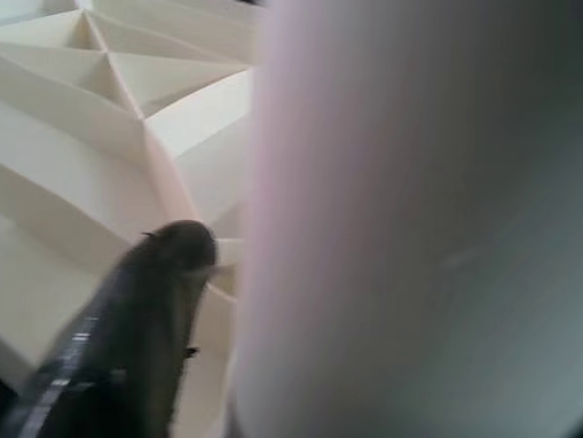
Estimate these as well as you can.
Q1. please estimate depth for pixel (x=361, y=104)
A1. Approximately 5.5 cm.

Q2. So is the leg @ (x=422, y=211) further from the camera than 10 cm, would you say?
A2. No.

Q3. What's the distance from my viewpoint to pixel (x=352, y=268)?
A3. Approximately 6.2 cm.

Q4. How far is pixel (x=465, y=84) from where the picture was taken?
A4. Approximately 4.7 cm.

